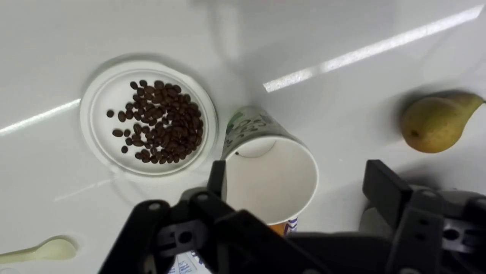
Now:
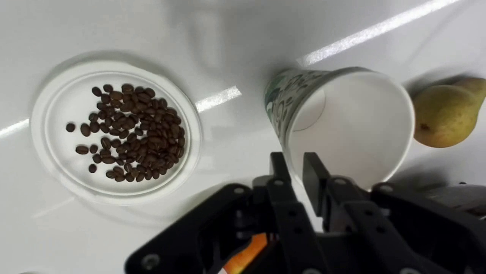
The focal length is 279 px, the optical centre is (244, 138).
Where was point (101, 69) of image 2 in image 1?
[139, 67]
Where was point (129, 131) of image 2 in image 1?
[157, 120]
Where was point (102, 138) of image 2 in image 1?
[135, 125]
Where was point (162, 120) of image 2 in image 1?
[185, 113]
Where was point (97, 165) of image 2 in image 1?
[128, 147]
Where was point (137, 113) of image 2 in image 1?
[165, 106]
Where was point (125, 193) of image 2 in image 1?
[150, 172]
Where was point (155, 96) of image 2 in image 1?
[181, 92]
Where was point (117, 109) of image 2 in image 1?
[149, 101]
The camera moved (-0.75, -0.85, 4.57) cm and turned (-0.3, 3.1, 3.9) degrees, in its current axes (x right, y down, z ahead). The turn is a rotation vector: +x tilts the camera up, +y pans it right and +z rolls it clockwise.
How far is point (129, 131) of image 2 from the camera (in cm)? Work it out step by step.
In image 1: (157, 120)
Lens distortion: small
Without the rotation = (157, 120) rotated by (0.3, -3.1, -3.9) degrees = (139, 125)
Shift in x = 139 - 129 = 10 px
Pixels from centre = 139 - 244 = -105 px
Depth = (focal length * move right - pixels from centre * move ahead) / shift = (279 * (-0.75) - (-105) * 4.57) / 10 = (-209.25 - (-479.85)) / 10 = 270.6 / 10 = 27.1 cm
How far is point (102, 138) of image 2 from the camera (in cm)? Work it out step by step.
In image 1: (135, 125)
Lens distortion: small
Without the rotation = (135, 125) rotated by (0.3, -3.1, -3.9) degrees = (116, 131)
Shift in x = 116 - 102 = 14 px
Pixels from centre = 116 - 244 = -128 px
Depth = (focal length * move right - pixels from centre * move ahead) / shift = (279 * (-0.75) - (-128) * 4.57) / 14 = (-209.25 - (-584.96)) / 14 = 375.71 / 14 = 26.8 cm
